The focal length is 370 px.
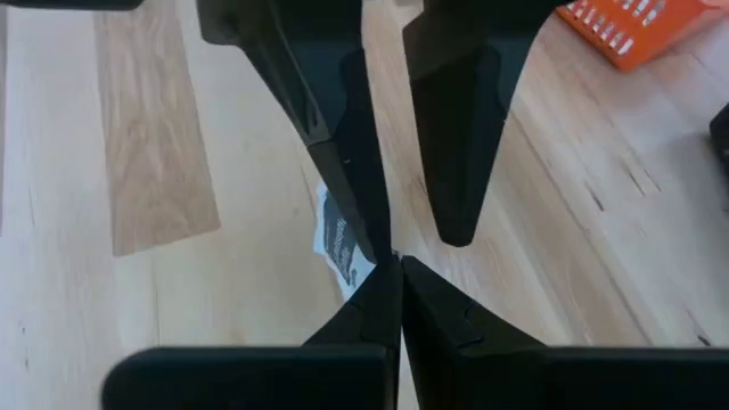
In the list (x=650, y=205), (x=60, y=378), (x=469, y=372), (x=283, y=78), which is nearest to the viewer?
(x=469, y=372)

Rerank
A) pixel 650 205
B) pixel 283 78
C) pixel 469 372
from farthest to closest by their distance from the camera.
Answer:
pixel 650 205
pixel 283 78
pixel 469 372

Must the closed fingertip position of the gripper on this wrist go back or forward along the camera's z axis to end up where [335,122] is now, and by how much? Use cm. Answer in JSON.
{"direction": "back", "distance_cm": 2.7}

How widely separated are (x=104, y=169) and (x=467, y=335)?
0.187 metres

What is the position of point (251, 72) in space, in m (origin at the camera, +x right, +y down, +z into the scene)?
(-0.064, -0.075, 0.205)

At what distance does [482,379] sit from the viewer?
1.96 inches

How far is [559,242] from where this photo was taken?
0.175 m

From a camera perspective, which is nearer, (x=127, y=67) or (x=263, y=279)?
(x=263, y=279)

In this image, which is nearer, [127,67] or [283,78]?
[283,78]

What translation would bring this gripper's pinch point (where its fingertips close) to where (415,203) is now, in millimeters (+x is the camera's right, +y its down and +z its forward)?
(13, -20, 70)

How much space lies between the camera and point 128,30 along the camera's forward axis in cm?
21.3

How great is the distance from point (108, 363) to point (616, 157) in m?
0.257

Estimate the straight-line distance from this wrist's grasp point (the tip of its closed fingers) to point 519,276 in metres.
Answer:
0.084

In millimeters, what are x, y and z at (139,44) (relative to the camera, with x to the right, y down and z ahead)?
(-130, -93, 209)

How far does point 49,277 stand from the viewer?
154 millimetres

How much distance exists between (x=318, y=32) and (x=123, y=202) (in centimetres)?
14.3

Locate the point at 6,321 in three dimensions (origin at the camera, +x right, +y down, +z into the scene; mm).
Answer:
(-144, 46, 146)

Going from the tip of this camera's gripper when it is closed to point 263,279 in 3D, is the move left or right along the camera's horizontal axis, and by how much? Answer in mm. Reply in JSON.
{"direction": "left", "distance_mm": 55}

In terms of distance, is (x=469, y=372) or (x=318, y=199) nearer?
(x=469, y=372)

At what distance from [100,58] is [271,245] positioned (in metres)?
0.149

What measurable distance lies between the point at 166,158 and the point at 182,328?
0.272 feet

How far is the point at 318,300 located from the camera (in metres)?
0.157

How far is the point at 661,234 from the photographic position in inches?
7.09

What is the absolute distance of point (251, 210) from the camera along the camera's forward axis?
0.565 ft

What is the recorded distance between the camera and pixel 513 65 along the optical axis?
9.1 cm

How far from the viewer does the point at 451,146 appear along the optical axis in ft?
0.319

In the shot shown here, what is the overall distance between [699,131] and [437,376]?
238 millimetres
